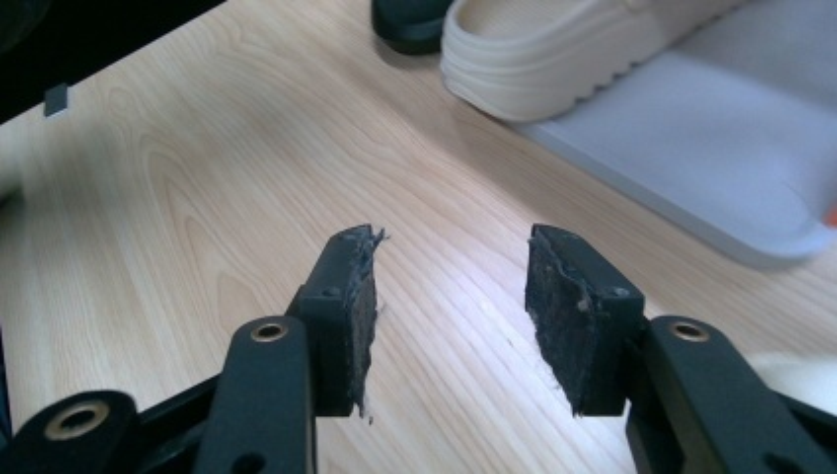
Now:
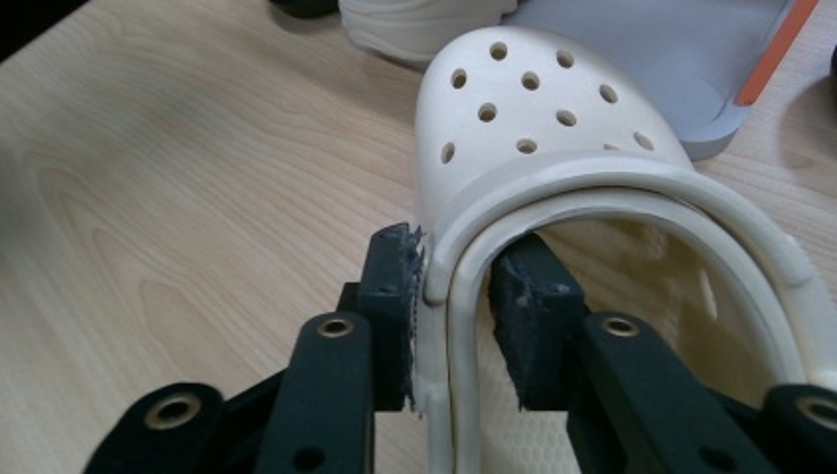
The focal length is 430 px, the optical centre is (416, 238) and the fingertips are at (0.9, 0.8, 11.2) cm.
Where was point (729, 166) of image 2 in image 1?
[804, 285]
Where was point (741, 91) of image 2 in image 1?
[828, 212]
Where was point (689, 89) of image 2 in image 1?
[773, 198]
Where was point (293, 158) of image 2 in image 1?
[373, 188]
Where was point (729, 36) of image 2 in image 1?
[832, 150]
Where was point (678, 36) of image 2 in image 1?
[771, 140]
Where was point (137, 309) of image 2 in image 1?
[212, 298]
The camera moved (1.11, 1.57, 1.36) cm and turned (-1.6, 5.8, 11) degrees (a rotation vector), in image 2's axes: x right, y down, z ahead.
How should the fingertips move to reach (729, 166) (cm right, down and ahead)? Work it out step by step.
Same point in image 1: (804, 285)
Lens distortion: small
Without the rotation = (804, 285) rotated by (1.6, -5.8, -11) degrees = (732, 205)
Disparity in y = 205 - 166 = 39 px
Pixels from centre = 205 - 238 = -33 px
Depth = (focal length * move down - pixels from centre * move ahead) / disparity = (430 * 1.57 - (-33) * 1.36) / 39 = (675.1 - (-44.88)) / 39 = 719.98 / 39 = 18.5 cm
Right of the camera = (x - centre x) * depth / focal length = (729 - 416) * 18.5 / 430 = 13.5 cm
Down from the camera = (y - centre y) * depth / focal length = (166 - 238) * 18.5 / 430 = -3.1 cm
From the fingertips = (right, down, depth) - fingertips = (13.5, -3.1, 18.5) - (0.9, 0.8, 11.2) = (12.6, -3.9, 7.3) cm
Between the fingers? no
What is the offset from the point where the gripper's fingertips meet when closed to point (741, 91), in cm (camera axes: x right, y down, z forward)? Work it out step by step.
Same point in image 1: (828, 212)
Lens distortion: small
Without the rotation = (828, 212) rotated by (1.6, -5.8, -11) degrees = (741, 135)
Disparity in y = 135 - 91 = 44 px
Pixels from centre = 135 - 238 = -103 px
Depth = (focal length * move down - pixels from centre * move ahead) / disparity = (430 * 1.57 - (-103) * 1.36) / 44 = (675.1 - (-140.08)) / 44 = 815.18 / 44 = 18.5 cm
Right of the camera = (x - centre x) * depth / focal length = (741 - 416) * 18.5 / 430 = 14.0 cm
Down from the camera = (y - centre y) * depth / focal length = (91 - 238) * 18.5 / 430 = -6.3 cm
From the fingertips = (right, down, depth) - fingertips = (14.0, -6.3, 18.5) - (0.9, 0.8, 11.2) = (13.1, -7.1, 7.3) cm
Between the fingers? no
